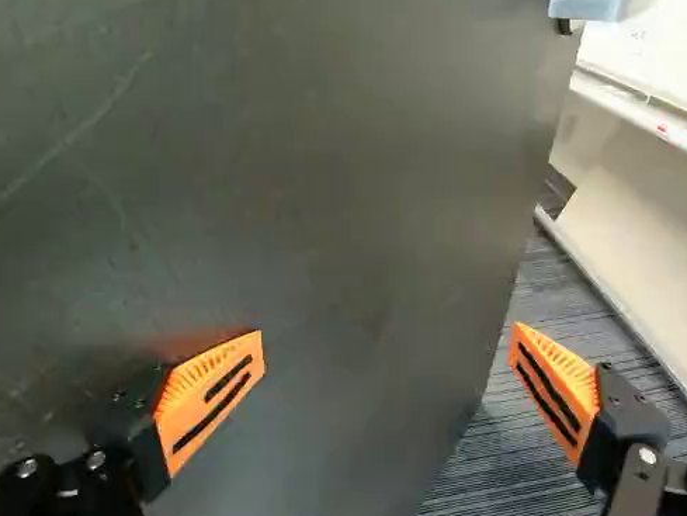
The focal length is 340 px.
The spot at (x=190, y=443) or the spot at (x=580, y=121): which one is farther away from the camera?
A. the spot at (x=190, y=443)
B. the spot at (x=580, y=121)
B. the spot at (x=580, y=121)
Can you tell how much farther the camera is from the spot at (x=593, y=169) than from the spot at (x=597, y=484)?
A. 112.4 cm
B. 59.0 cm
A. 112.4 cm
how far between the spot at (x=580, y=121) and the spot at (x=92, y=495)
A. 97.0 cm
B. 189.8 cm
B. 189.8 cm
What's nearer the camera in this picture, the spot at (x=92, y=495) or the spot at (x=507, y=482)?
A. the spot at (x=92, y=495)
B. the spot at (x=507, y=482)
A. the spot at (x=92, y=495)
distance the spot at (x=190, y=443) and the spot at (x=625, y=173)
A. 475.5 cm
B. 863.3 cm
C. 261.8 cm
D. 144.2 cm
D. 144.2 cm
camera to the spot at (x=625, y=173) distance pls
A. 25.4 cm
B. 52.0 cm
C. 106.5 cm
C. 106.5 cm
Judging from the image, how far is the spot at (x=593, y=169) from the spot at (x=597, y=484)?
A. 43.1 cm
B. 23.1 cm
C. 150.4 cm
D. 80.6 cm
C. 150.4 cm
